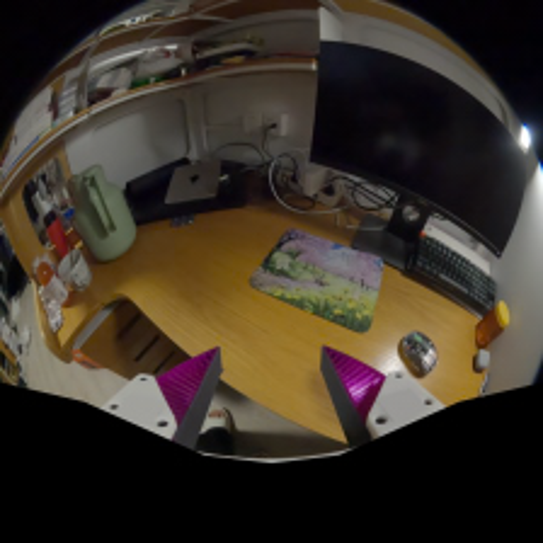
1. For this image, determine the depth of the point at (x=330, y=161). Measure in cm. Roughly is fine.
42
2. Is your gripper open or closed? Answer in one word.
Open
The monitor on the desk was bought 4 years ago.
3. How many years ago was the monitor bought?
4 years ago
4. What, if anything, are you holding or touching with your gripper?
Nothing
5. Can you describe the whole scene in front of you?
I'm looking at a curved wooden desk with a colourful floral mat in the middle, and a large dark monitor, a black keyboard and a patterned mouse on the right. Towards the back and left are a laptop, a tangle of cables, a light green jug-like container and some smaller items. Cluttered shelves run along the wall above.
